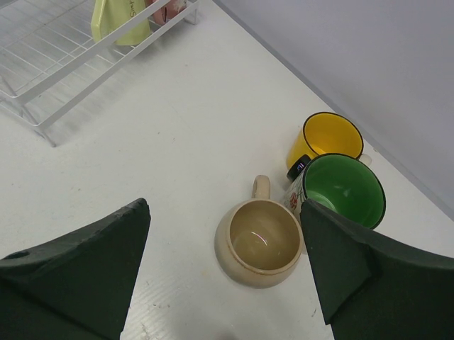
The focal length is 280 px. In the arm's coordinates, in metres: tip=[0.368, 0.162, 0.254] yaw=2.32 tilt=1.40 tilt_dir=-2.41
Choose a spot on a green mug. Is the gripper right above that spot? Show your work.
Green mug: pixel (335, 180)
Spot straight below the gripper: (202, 276)
Offset right in the image: about 0.172 m
Offset up in the image: about 0.119 m
Image right, in the arm's axes = (cos(yaw), sin(yaw)) = (cos(2.32), sin(2.32)) = (-0.681, 0.732)
Image up, in the arm's axes = (-sin(yaw), cos(yaw)) = (-0.732, -0.681)
Move = offset right * image right + offset up * image up = 0.172 * (-0.681, 0.732) + 0.119 * (-0.732, -0.681) = (-0.204, 0.045) m
New position = tip + move = (0.368, 0.162) + (-0.204, 0.045) = (0.164, 0.207) m
Length of the move = sqrt((-0.204)^2 + 0.045^2) = 0.209 m
Lined up (within 0.02 m)? 0.209 >= 0.02, so no
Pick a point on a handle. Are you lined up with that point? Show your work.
Handle: pixel (260, 189)
Spot straight below the gripper: (202, 276)
Offset right in the image: about 0.063 m
Offset up in the image: about 0.093 m
Image right, in the arm's axes = (cos(yaw), sin(yaw)) = (cos(2.32), sin(2.32)) = (-0.681, 0.732)
Image up, in the arm's axes = (-sin(yaw), cos(yaw)) = (-0.732, -0.681)
Move = offset right * image right + offset up * image up = 0.063 * (-0.681, 0.732) + 0.093 * (-0.732, -0.681) = (-0.111, -0.017) m
New position = tip + move = (0.368, 0.162) + (-0.111, -0.017) = (0.257, 0.145) m
Length of the move = sqrt((-0.111)^2 + (-0.017)^2) = 0.112 m
Lined up (within 0.02 m)? 0.112 >= 0.02, so no
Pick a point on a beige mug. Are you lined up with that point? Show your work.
Beige mug: pixel (259, 244)
Spot straight below the gripper: (202, 276)
Offset right in the image: about 0.074 m
Offset up in the image: about 0.041 m
Image right, in the arm's axes = (cos(yaw), sin(yaw)) = (cos(2.32), sin(2.32)) = (-0.681, 0.732)
Image up, in the arm's axes = (-sin(yaw), cos(yaw)) = (-0.732, -0.681)
Move = offset right * image right + offset up * image up = 0.074 * (-0.681, 0.732) + 0.041 * (-0.732, -0.681) = (-0.080, 0.026) m
New position = tip + move = (0.368, 0.162) + (-0.080, 0.026) = (0.288, 0.188) m
Length of the move = sqrt((-0.080)^2 + 0.026^2) = 0.084 m
Lined up (within 0.02 m)? 0.084 >= 0.02, so no
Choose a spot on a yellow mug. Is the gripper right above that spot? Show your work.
Yellow mug: pixel (327, 132)
Spot straight below the gripper: (202, 276)
Offset right in the image: about 0.181 m
Offset up in the image: about 0.207 m
Image right, in the arm's axes = (cos(yaw), sin(yaw)) = (cos(2.32), sin(2.32)) = (-0.681, 0.732)
Image up, in the arm's axes = (-sin(yaw), cos(yaw)) = (-0.732, -0.681)
Move = offset right * image right + offset up * image up = 0.181 * (-0.681, 0.732) + 0.207 * (-0.732, -0.681) = (-0.275, -0.008) m
New position = tip + move = (0.368, 0.162) + (-0.275, -0.008) = (0.093, 0.154) m
Length of the move = sqrt((-0.275)^2 + (-0.008)^2) = 0.275 m
Lined up (within 0.02 m)? 0.275 >= 0.02, so no
